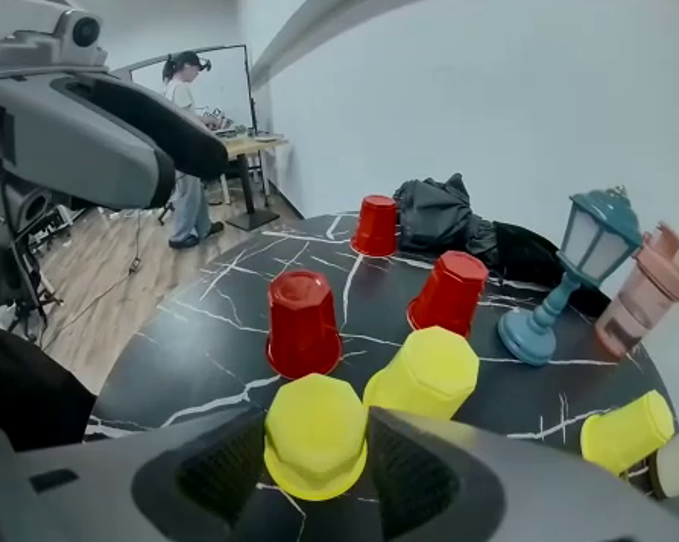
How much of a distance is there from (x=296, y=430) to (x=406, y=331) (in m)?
0.174

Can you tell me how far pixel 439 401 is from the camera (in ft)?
0.366

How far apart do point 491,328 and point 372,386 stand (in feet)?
0.569

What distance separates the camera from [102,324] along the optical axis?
3.343 feet

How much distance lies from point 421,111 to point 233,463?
0.895m

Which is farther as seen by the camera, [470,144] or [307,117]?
[307,117]

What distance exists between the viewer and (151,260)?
1612mm

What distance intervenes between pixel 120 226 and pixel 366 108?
320.8cm

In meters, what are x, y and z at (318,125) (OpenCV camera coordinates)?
(-0.115, -0.924, 1.335)

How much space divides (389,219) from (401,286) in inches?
3.92

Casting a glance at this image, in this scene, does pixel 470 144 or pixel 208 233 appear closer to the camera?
pixel 470 144

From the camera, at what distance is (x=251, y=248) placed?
35.9 centimetres

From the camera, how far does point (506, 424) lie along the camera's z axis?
156 millimetres

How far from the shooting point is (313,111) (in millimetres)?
1347

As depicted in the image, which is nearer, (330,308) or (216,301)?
(330,308)

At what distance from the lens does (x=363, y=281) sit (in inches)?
11.94

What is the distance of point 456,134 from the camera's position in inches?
22.84

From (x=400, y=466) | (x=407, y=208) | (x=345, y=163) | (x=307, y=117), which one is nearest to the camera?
(x=400, y=466)

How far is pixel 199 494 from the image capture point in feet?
0.162

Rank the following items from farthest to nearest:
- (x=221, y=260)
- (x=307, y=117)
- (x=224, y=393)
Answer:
(x=307, y=117)
(x=221, y=260)
(x=224, y=393)

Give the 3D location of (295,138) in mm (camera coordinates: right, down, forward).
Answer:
(-341, -1104, 1763)

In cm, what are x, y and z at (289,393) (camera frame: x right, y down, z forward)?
(-2.4, 6.2, 10.2)

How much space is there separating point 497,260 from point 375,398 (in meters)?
0.311
